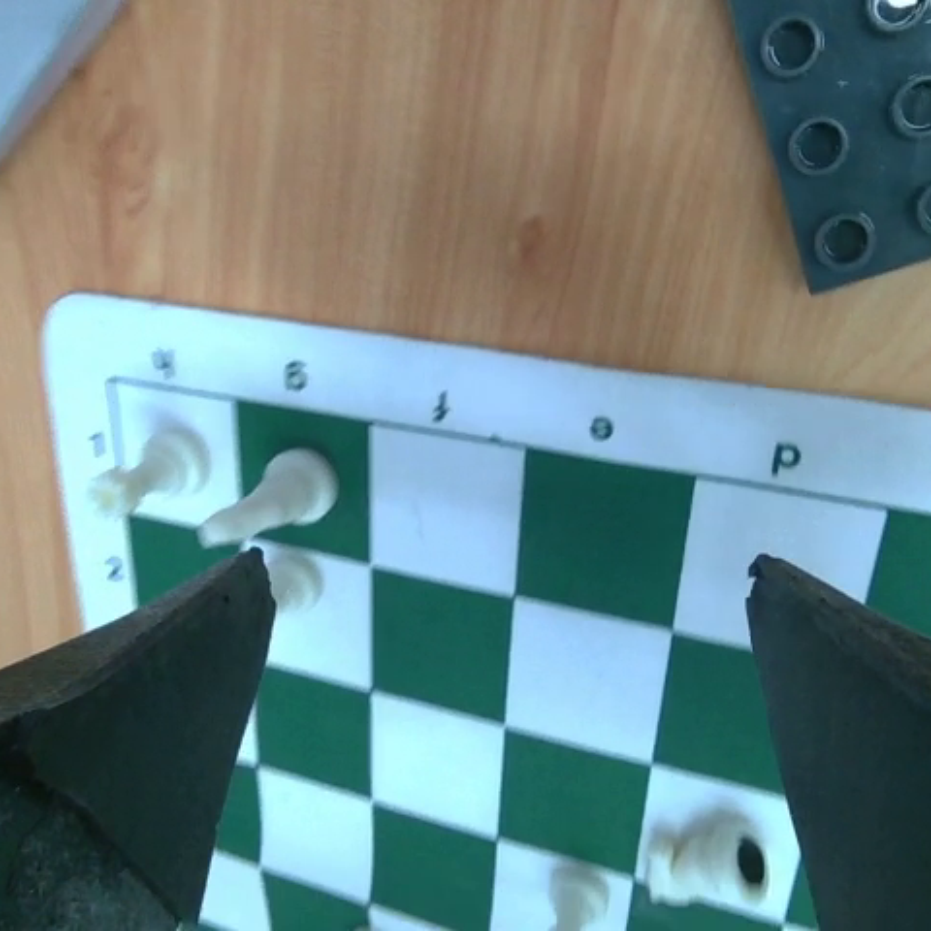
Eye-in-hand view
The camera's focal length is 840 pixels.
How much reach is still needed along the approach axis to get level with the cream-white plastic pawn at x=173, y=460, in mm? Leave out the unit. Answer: 52
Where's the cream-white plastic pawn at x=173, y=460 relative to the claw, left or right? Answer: left
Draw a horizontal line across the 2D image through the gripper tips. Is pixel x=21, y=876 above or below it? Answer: below
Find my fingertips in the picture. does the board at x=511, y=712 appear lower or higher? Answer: lower
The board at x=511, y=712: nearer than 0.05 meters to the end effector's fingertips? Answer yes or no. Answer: no
